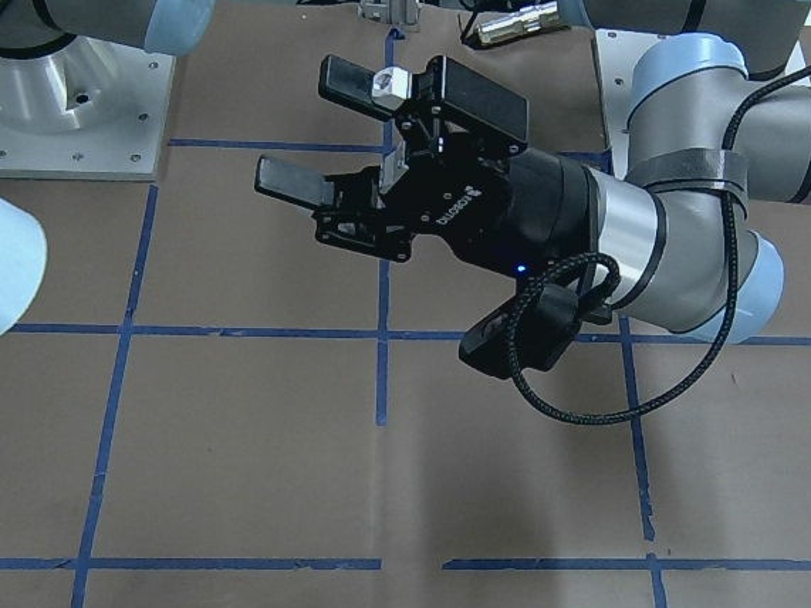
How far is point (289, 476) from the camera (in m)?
0.891
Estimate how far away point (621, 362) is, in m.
0.968
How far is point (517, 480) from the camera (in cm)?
90.0
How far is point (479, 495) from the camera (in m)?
0.889
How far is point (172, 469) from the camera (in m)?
0.893
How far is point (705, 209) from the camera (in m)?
0.605
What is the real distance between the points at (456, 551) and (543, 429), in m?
0.147
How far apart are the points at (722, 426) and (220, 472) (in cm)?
47.0
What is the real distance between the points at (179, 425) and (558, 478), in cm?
35.2
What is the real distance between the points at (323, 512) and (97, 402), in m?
0.242
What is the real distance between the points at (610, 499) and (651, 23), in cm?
47.7
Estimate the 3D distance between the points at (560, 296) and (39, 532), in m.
0.561
